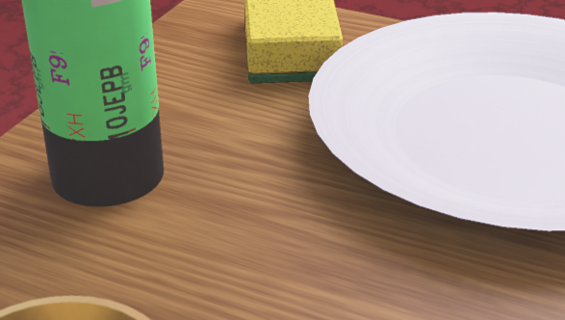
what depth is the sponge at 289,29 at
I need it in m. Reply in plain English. I'd estimate 0.609 metres.
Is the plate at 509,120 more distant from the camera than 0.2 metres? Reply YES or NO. YES
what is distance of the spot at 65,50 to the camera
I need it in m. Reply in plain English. The depth is 0.460 metres.
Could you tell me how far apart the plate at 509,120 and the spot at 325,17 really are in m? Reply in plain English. They're about 0.133 metres apart.
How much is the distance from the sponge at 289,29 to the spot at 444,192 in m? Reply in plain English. It's about 0.163 metres.
